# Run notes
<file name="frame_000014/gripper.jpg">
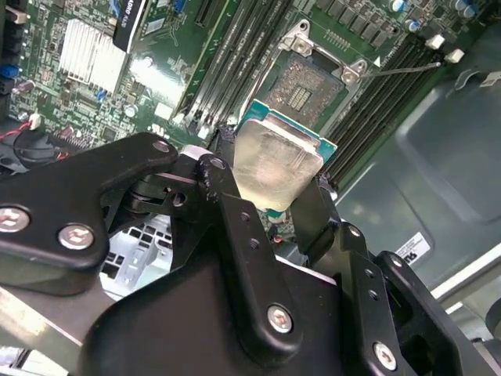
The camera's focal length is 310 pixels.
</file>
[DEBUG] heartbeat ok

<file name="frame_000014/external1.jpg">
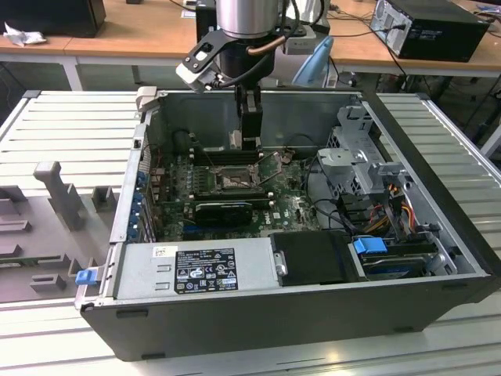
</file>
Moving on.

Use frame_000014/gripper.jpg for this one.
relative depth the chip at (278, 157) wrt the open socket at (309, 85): -0.11 meters
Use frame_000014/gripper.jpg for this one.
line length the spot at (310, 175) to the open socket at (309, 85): 0.13 meters
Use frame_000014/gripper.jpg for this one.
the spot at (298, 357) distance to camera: 0.06 meters
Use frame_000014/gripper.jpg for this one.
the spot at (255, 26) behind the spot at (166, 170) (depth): 0.12 meters
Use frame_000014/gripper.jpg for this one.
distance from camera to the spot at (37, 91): 0.26 meters
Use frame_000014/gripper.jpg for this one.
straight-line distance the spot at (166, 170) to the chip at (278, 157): 0.06 meters
